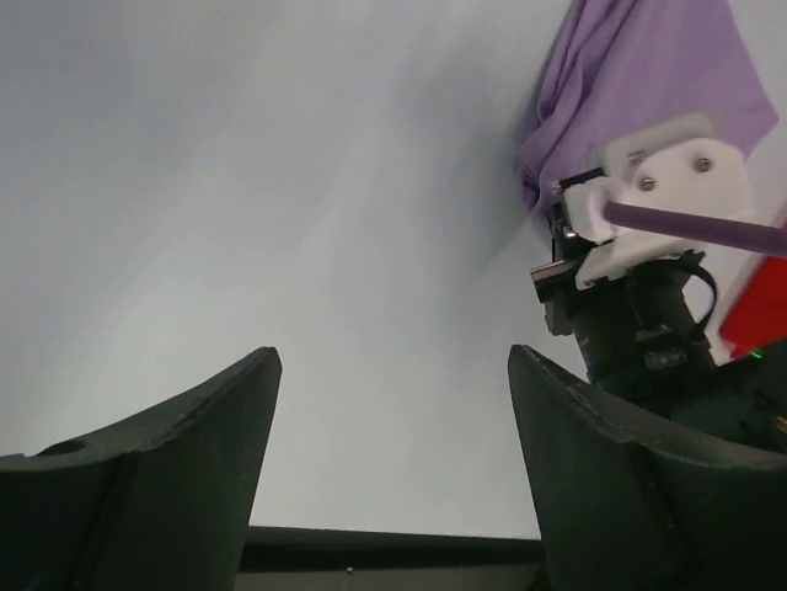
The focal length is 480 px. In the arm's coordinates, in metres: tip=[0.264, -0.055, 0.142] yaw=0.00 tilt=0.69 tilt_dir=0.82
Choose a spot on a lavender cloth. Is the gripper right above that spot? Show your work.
Lavender cloth: at (635, 64)
Where the gripper would land: (270, 249)
Offset right in the picture: about 0.250 m
Offset up in the picture: about 0.093 m
Picture right, in the arm's axes = (cos(yaw), sin(yaw)) = (cos(0.00), sin(0.00)) = (1.000, 0.000)
Picture up, in the arm's axes = (-sin(yaw), cos(yaw)) = (0.000, 1.000)
Move = offset right * picture right + offset up * picture up = 0.250 * (1.000, 0.000) + 0.093 * (0.000, 1.000) = (0.250, 0.093) m
New position = tip + move = (0.264, -0.055) + (0.250, 0.093) = (0.514, 0.038) m
Length of the move = sqrt(0.250^2 + 0.093^2) = 0.267 m
Lined up (within 0.02 m)? 0.267 >= 0.02, so no
